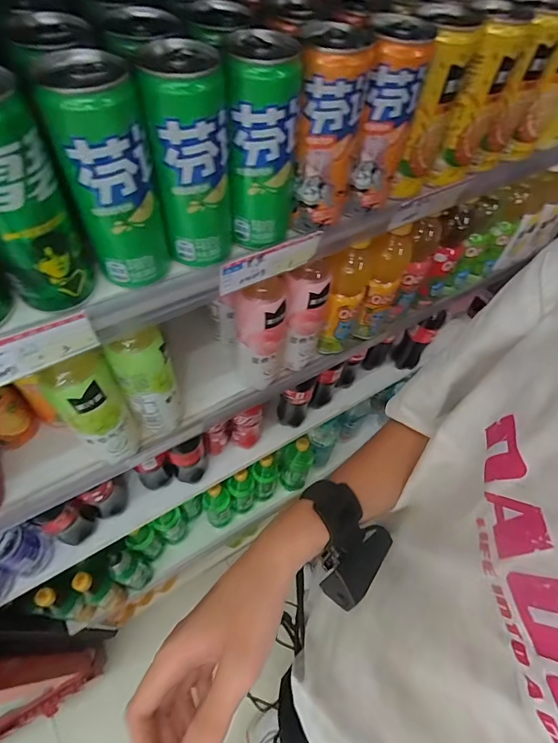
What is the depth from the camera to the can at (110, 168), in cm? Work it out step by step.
Edges: (68, 49), (147, 285)
Physical size across the line of sight ≈ 17.4 cm
Size in pixels = sqrt((147 - 68)^2 + (285 - 49)^2) = 249 px
Focal length ≈ 410 px
Distance from the camera = focal length * physical size / size in pixels = 410 * 17.4 / 249 = 28.7 cm
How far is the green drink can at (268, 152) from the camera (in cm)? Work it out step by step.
Edges: (262, 29), (262, 249)
Physical size across the line of sight ≈ 17.4 cm
Size in pixels = 249 - 29 = 220 px
Distance from the camera = focal length * physical size / size in pixels = 410 * 17.4 / 220 = 32.4 cm
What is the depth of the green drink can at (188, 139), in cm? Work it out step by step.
Edges: (172, 37), (216, 263)
Physical size across the line of sight ≈ 17.1 cm
Size in pixels = sqrt((216 - 172)^2 + (263 - 37)^2) = 230 px
Distance from the camera = focal length * physical size / size in pixels = 410 * 17.1 / 230 = 30.5 cm
